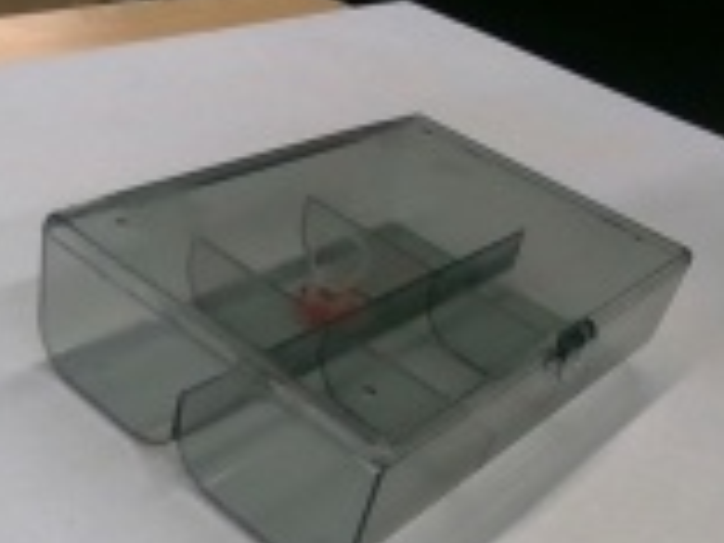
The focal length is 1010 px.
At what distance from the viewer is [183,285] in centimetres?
33.1

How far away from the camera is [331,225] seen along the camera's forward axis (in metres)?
0.375

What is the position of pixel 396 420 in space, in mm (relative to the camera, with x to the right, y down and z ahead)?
(10, 46, 309)

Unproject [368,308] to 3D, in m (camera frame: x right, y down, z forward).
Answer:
(0.001, 0.012, 0.320)

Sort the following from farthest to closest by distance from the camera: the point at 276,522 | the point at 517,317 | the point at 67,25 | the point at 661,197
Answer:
the point at 67,25, the point at 661,197, the point at 517,317, the point at 276,522

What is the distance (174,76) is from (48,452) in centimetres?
29.5

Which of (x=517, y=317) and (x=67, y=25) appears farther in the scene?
(x=67, y=25)

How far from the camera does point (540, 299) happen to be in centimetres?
39.1

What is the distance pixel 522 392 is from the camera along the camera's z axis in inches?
10.76

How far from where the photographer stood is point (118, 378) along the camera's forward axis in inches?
10.75

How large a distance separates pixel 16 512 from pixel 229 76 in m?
0.335

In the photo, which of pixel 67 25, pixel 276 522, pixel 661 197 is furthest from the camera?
pixel 67 25

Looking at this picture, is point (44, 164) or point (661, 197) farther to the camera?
point (661, 197)

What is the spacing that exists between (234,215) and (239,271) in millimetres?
25

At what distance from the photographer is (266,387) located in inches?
9.34

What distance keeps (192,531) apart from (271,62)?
36.3 centimetres

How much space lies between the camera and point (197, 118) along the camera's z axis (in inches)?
18.89

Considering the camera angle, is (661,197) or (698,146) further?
(698,146)

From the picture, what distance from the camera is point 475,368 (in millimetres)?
343

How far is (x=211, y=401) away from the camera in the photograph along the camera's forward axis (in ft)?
0.825

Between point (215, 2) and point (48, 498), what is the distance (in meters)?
0.517

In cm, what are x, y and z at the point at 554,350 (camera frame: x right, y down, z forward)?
(5.2, 2.2, 28.0)

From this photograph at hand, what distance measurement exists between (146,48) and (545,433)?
1.076ft
